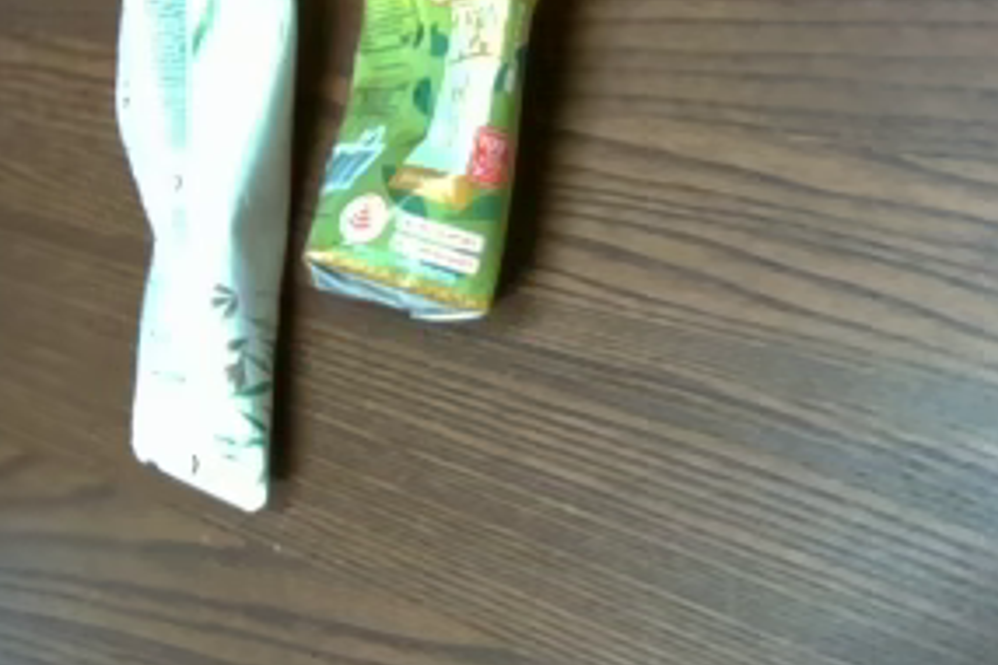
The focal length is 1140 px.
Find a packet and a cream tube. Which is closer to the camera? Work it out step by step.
Packet: pixel (407, 232), depth ≈ 31.8 cm
Cream tube: pixel (204, 47), depth ≈ 35.5 cm
Comparison: 31.8 < 35.5
Closer: packet
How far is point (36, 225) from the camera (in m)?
0.46
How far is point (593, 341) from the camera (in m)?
0.34
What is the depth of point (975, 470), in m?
0.29
